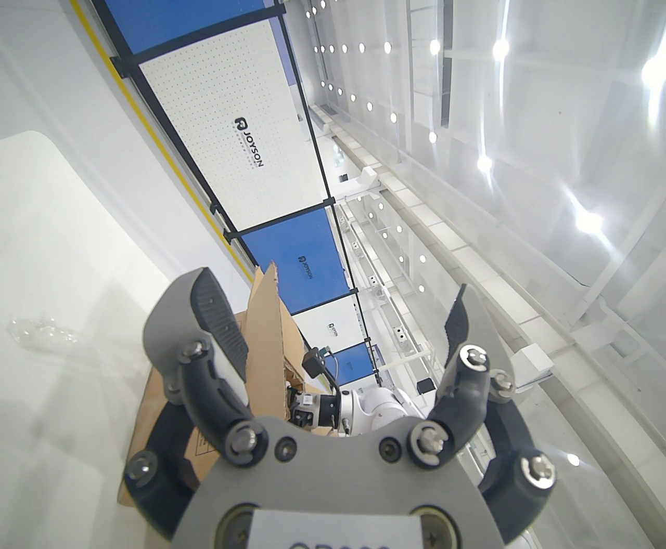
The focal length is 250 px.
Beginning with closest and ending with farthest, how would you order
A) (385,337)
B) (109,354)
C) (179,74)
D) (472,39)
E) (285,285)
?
(109,354)
(179,74)
(285,285)
(472,39)
(385,337)

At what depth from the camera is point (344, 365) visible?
5.073 m

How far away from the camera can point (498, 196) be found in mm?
7417

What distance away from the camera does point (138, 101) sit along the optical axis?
167.8 cm

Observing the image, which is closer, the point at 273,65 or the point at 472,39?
the point at 273,65

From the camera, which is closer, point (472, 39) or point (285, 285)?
point (285, 285)

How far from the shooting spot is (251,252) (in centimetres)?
281.0

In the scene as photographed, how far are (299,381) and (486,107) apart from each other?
8690 millimetres

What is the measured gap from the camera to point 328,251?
3.017 meters

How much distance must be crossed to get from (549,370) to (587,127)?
5784mm

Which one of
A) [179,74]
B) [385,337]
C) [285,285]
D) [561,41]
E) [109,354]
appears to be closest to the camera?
[109,354]

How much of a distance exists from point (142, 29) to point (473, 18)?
7838 millimetres

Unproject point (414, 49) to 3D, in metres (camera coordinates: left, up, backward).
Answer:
(-2.387, 7.201, -7.529)

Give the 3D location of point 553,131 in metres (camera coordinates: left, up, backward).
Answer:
(-4.905, 3.287, -5.310)

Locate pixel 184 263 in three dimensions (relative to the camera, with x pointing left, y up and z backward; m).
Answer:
(1.081, 0.077, -1.698)

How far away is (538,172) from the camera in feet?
19.831

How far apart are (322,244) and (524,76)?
661.0cm

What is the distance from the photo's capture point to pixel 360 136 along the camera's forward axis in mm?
11861

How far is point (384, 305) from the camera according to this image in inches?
379.05

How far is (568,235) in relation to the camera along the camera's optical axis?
600.7cm

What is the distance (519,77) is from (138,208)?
7.986 m

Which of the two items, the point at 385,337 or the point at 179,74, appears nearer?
the point at 179,74

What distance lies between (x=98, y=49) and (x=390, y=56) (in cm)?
1014.6
